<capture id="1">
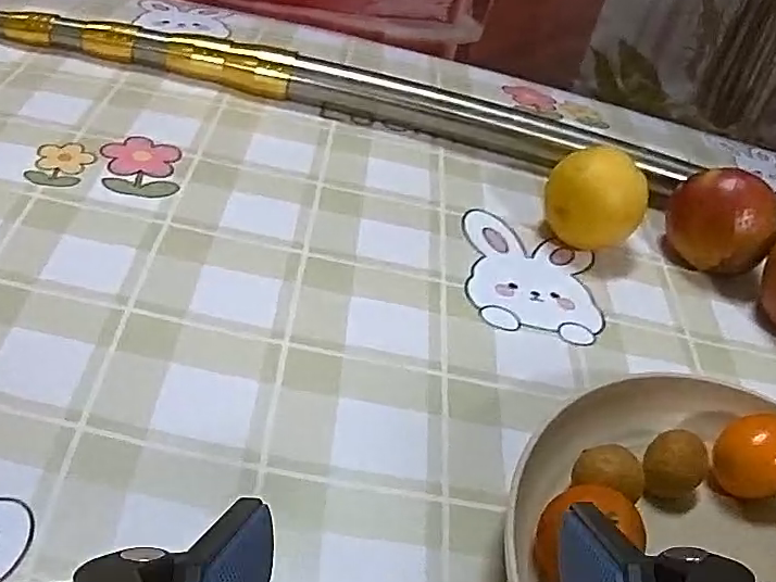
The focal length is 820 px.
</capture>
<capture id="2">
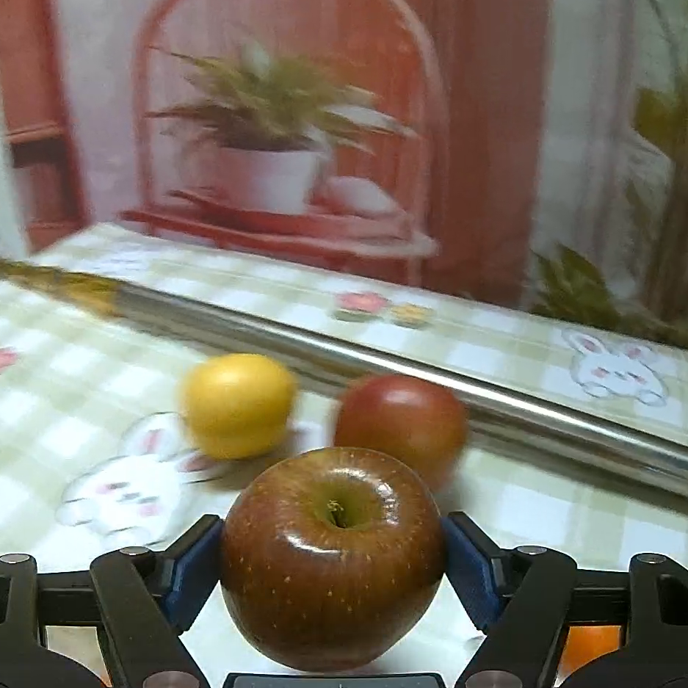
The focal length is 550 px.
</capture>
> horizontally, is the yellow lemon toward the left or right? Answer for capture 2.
left
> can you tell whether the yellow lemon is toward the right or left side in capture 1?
right
